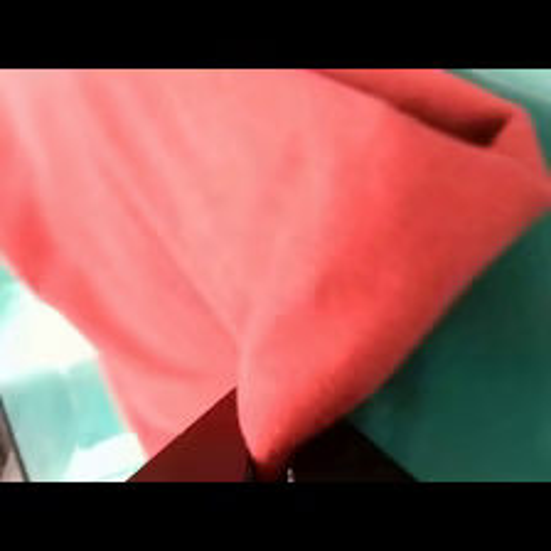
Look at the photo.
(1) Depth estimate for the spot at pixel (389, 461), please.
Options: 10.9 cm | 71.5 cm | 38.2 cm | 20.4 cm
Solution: 10.9 cm
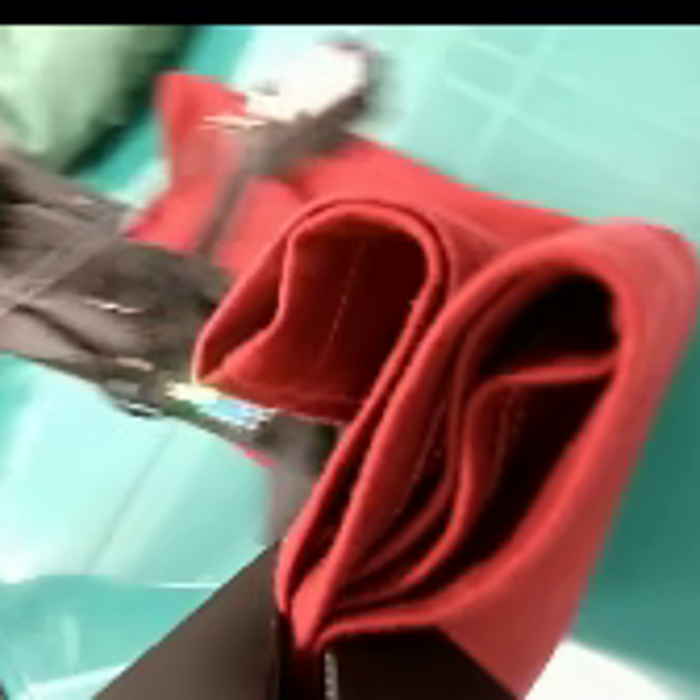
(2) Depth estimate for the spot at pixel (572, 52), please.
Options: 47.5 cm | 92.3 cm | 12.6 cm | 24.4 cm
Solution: 47.5 cm
